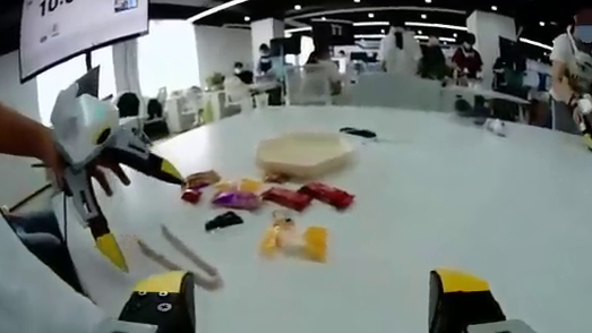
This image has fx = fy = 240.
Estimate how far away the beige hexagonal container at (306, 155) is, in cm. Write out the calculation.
Actual size ≈ 20.4 cm
Edge pixels: (256, 155), (351, 155)
Size in pixels = 351 − 256 = 95 px
Distance = focal length × actual size ÷ size in pixels = 240 × 20.4 ÷ 95 = 51.5 cm
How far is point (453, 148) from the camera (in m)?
0.548
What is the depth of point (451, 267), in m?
0.211
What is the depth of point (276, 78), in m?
4.282
